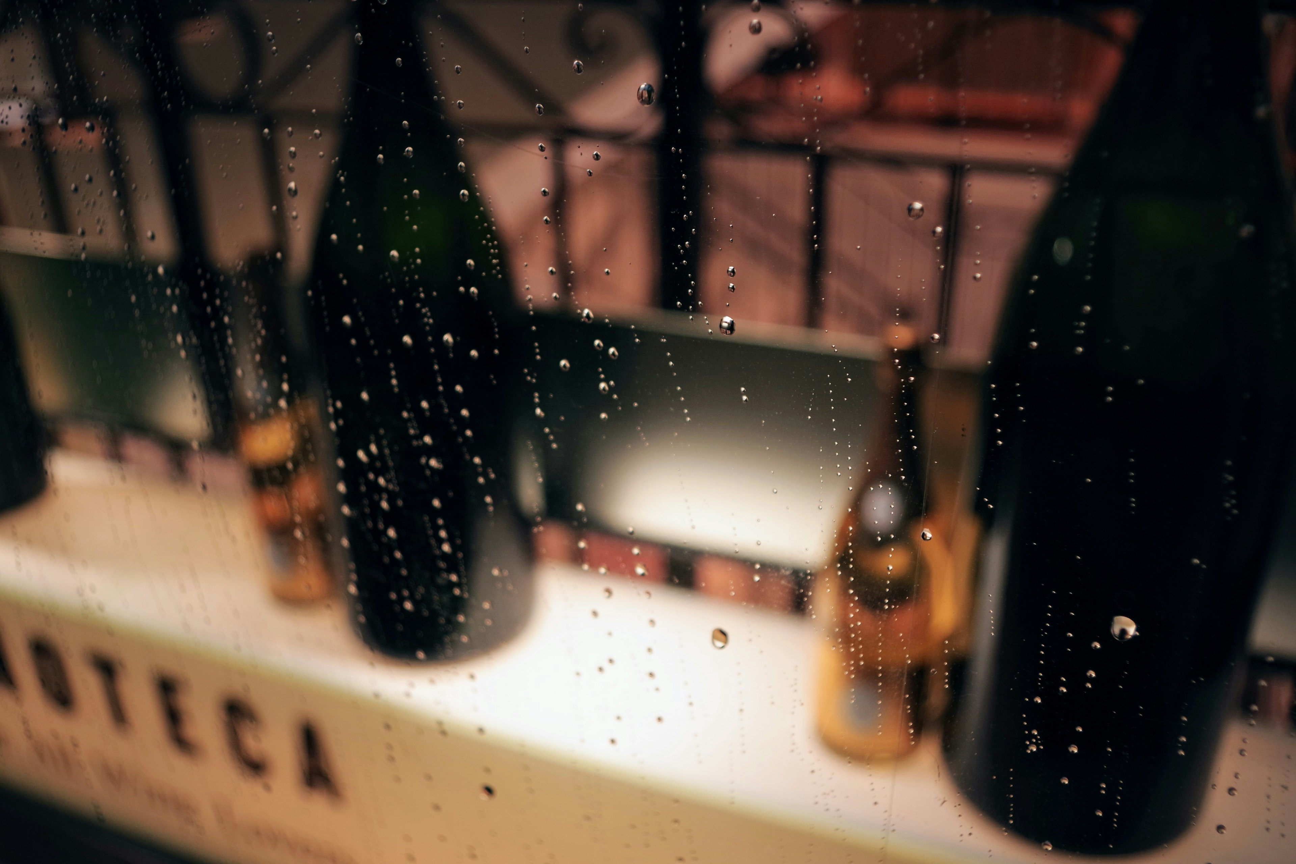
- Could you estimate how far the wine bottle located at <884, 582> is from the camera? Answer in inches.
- Estimated at 29.6 in.
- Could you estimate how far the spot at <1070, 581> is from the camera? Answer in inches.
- Estimated at 25.0 in.
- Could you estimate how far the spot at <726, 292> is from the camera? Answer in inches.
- Estimated at 25.2 in.
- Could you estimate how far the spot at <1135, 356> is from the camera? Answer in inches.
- Estimated at 25.0 in.
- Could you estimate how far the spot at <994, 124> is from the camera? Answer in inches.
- Estimated at 21.4 in.
